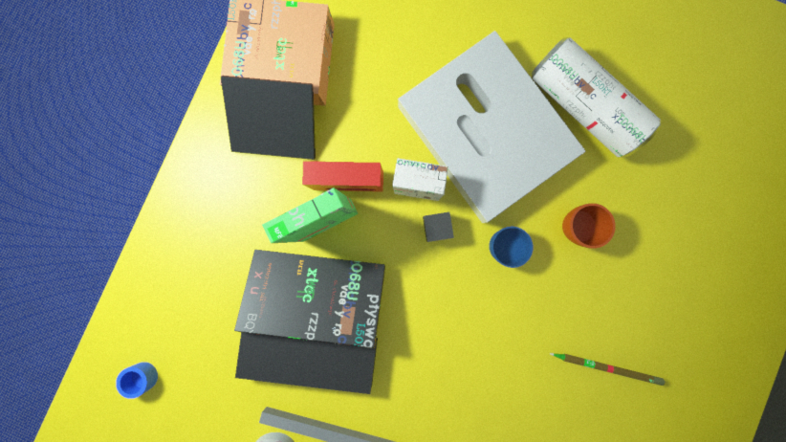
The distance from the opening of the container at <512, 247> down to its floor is 22 millimetres.
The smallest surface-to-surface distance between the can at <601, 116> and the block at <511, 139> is 5 millimetres.
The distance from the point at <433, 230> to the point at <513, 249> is 93 millimetres.
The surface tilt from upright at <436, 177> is 90°.
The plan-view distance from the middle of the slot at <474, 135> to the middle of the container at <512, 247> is 122 millimetres.
